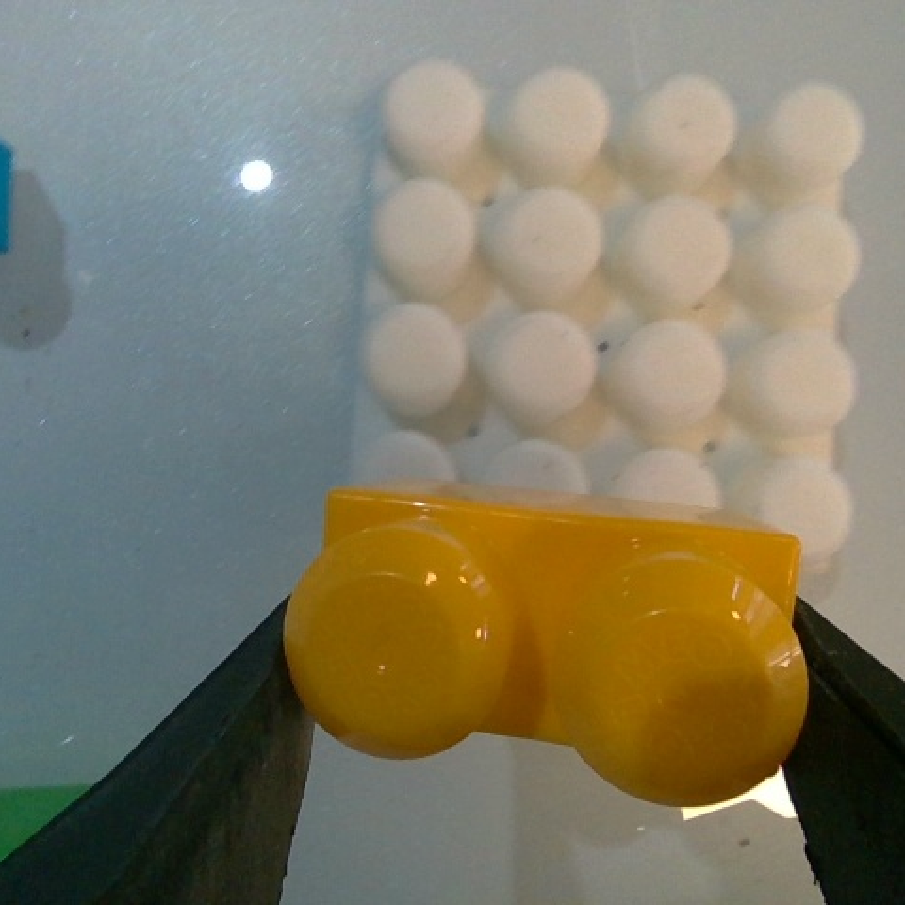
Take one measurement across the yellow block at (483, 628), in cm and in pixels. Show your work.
Actual span ≈ 5.5 cm
Opposite edges: (293, 601), (806, 674)
Span in pixels = √((806 − 293)² + (674 − 601)²) = 518 px
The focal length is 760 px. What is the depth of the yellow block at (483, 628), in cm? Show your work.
Distance = focal length × actual span / span in pixels = 760 × 5.5 / 518 = 8.1 cm
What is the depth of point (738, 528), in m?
0.09
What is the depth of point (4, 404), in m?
0.21
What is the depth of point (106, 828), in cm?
6.1
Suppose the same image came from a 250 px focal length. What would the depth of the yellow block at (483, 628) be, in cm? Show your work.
Distance = focal length × actual span / span in pixels = 250 × 5.5 / 518 = 2.7 cm
